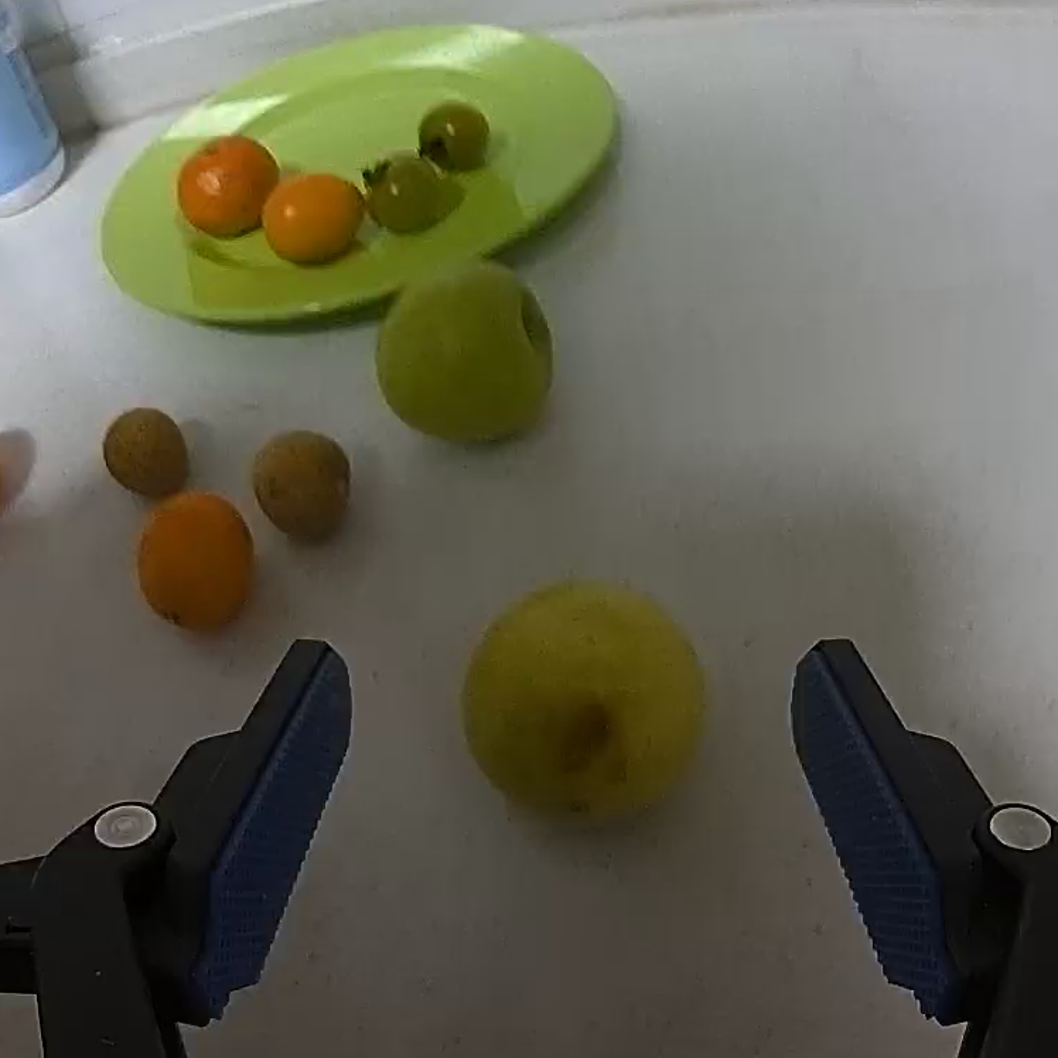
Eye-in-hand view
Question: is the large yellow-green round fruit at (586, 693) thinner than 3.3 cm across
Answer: Nope

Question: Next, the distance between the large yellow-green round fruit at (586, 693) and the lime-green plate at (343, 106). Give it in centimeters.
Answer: 33.3 cm

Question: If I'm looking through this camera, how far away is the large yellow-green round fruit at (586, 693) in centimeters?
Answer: 14.6 cm

